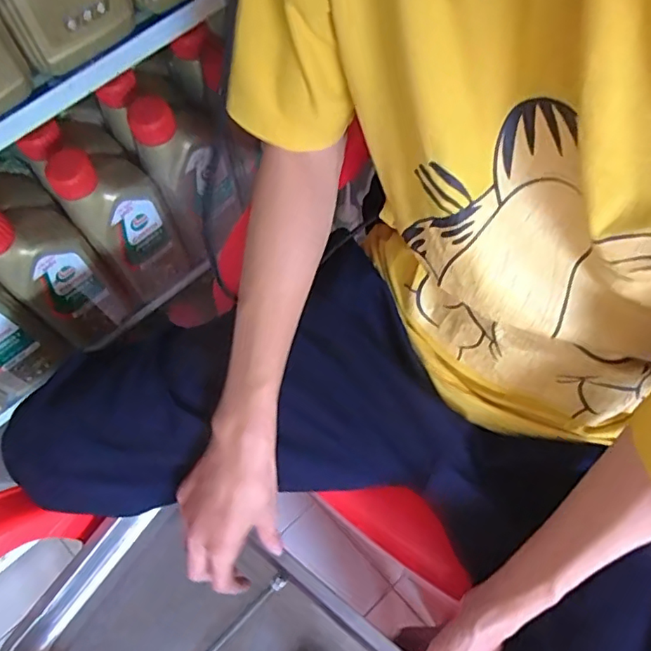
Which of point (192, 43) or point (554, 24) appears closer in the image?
point (554, 24)

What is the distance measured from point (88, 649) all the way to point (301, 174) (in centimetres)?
54.4

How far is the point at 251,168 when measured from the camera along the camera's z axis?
668mm

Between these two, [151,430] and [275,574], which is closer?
[151,430]

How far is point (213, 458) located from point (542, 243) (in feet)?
0.964

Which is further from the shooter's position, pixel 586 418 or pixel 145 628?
pixel 145 628

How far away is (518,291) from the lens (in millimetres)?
377

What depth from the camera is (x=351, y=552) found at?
98.1 centimetres

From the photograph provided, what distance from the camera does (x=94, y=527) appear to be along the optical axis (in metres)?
0.563

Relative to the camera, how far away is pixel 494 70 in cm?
28.5

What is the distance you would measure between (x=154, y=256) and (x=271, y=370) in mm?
306

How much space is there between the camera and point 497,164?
1.073ft

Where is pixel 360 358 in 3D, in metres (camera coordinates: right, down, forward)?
(0.031, 0.032, 0.492)

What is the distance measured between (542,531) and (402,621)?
595 millimetres

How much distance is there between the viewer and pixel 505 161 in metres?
0.326

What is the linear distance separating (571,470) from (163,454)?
340 millimetres

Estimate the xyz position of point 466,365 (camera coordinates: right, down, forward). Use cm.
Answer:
(12.0, 3.7, 47.0)

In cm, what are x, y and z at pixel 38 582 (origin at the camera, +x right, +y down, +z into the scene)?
(-55.2, 49.7, 98.1)

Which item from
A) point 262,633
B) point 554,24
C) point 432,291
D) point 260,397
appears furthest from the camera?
point 262,633

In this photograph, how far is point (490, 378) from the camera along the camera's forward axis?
46.3cm

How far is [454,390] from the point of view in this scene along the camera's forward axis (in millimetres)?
476

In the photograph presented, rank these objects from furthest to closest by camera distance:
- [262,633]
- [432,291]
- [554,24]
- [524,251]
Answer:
[262,633] > [432,291] > [524,251] > [554,24]

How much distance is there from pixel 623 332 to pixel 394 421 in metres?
0.194
